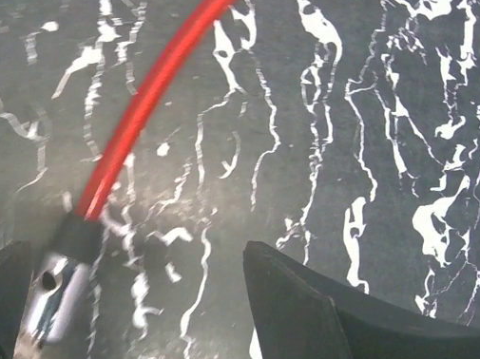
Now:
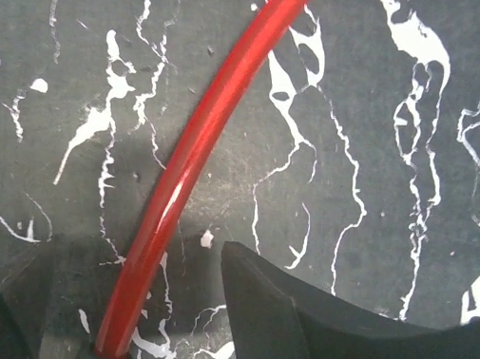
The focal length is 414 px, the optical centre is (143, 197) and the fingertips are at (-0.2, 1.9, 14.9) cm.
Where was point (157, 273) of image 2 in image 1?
[124, 170]
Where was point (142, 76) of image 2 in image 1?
[125, 28]
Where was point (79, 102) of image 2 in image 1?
[77, 41]
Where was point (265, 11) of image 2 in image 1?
out of view
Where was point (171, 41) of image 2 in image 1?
[147, 6]
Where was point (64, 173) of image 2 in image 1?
[62, 90]
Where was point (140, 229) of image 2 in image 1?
[115, 133]
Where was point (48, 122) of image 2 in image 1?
[53, 52]
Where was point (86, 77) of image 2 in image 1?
[84, 24]
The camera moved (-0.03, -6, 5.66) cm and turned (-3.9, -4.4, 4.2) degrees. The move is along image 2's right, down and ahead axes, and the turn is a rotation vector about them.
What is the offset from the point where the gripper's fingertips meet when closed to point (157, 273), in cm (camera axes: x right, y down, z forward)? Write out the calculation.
In image 1: (124, 170)
Lens distortion: small
With the camera's turn undone = (124, 170) rotated by (3.9, 4.4, -4.2) degrees = (153, 142)
Disparity in y = 142 - 273 = -131 px
Pixels from centre = 142 - 197 = -55 px
Depth = (focal length * move down - pixels from centre * move ahead) / disparity = (414 * (-6) - (-55) * 5.66) / (-131) = (-2484 - (-311.3)) / (-131) = -2172.7 / (-131) = 16.6 cm
Right of the camera = (x - centre x) * depth / focal length = (157 - 143) * 16.6 / 414 = 0.6 cm
Down from the camera = (y - centre y) * depth / focal length = (273 - 197) * 16.6 / 414 = 3.0 cm
From the fingertips = (right, down, depth) - fingertips = (0.6, 3.0, 16.6) - (-0.2, 1.9, 14.9) = (0.8, 1.1, 1.7) cm
Between the fingers? no
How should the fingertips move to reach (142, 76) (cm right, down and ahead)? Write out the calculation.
In image 1: (125, 28)
Lens distortion: small
With the camera's turn undone = (125, 28) rotated by (3.9, 4.4, -4.2) degrees = (143, -5)
Disparity in y = -5 - 76 = -81 px
Pixels from centre = -5 - 197 = -202 px
Depth = (focal length * move down - pixels from centre * move ahead) / disparity = (414 * (-6) - (-202) * 5.66) / (-81) = (-2484 - (-1143.32)) / (-81) = -1340.68 / (-81) = 16.6 cm
Right of the camera = (x - centre x) * depth / focal length = (142 - 143) * 16.6 / 414 = 0.0 cm
Down from the camera = (y - centre y) * depth / focal length = (76 - 197) * 16.6 / 414 = -4.9 cm
From the fingertips = (right, down, depth) - fingertips = (0.0, -4.9, 16.6) - (-0.2, 1.9, 14.9) = (0.2, -6.8, 1.7) cm
Between the fingers? no
